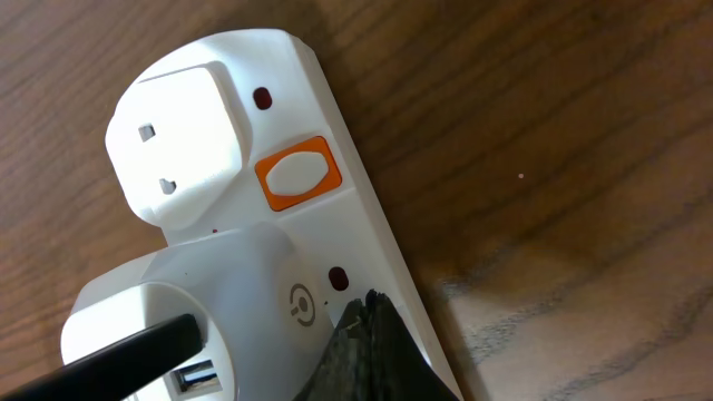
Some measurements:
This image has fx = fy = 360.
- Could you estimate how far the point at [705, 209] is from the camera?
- Around 9.1 centimetres.
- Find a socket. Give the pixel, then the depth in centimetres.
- [333, 223], 10.1 centimetres
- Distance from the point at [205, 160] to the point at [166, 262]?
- About 3.5 centimetres apart.
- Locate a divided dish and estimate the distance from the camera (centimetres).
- I can't find the divided dish in this picture.
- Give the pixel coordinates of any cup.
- I can't find the cup in this picture.
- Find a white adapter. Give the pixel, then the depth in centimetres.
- [201, 301], 7.2 centimetres
